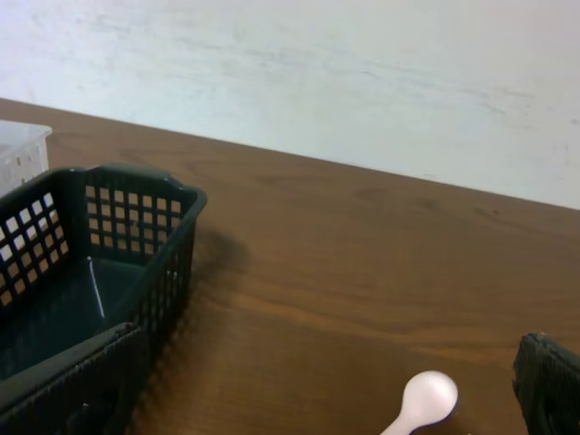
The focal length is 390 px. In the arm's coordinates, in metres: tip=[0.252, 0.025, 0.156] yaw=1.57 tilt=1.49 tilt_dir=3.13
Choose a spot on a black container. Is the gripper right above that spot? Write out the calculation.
Black container: pixel (70, 257)
Where the gripper would land: below the image
Error right in the image ~ -0.208 m
Error up in the image ~ 0.202 m
Image right, in the arm's axes = (cos(yaw), sin(yaw)) = (cos(1.57), sin(1.57)) = (0.001, 1.000)
Image up, in the arm's axes = (-sin(yaw), cos(yaw)) = (-1.000, 0.001)
Move = error right * image right + error up * image up = -0.208 * (0.001, 1.000) + 0.202 * (-1.000, 0.001) = (-0.202, -0.208) m
New position = tip + move = (0.252, 0.025) + (-0.202, -0.208) = (0.050, -0.183) m
Length of the move = sqrt((-0.202)**2 + (-0.208)**2) = 0.290 m
Lined up (within 0.02 m)? 0.290 >= 0.02, so no
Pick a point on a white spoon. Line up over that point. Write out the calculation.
White spoon: pixel (430, 396)
Where the gripper would land: below the image
Error right in the image ~ 0.088 m
Error up in the image ~ 0.114 m
Image right, in the arm's axes = (cos(yaw), sin(yaw)) = (cos(1.57), sin(1.57)) = (0.001, 1.000)
Image up, in the arm's axes = (-sin(yaw), cos(yaw)) = (-1.000, 0.001)
Move = error right * image right + error up * image up = 0.088 * (0.001, 1.000) + 0.114 * (-1.000, 0.001) = (-0.114, 0.088) m
New position = tip + move = (0.252, 0.025) + (-0.114, 0.088) = (0.138, 0.113) m
Length of the move = sqrt((-0.114)**2 + 0.088**2) = 0.144 m
Lined up already (within 0.02 m)? 0.144 >= 0.02, so no
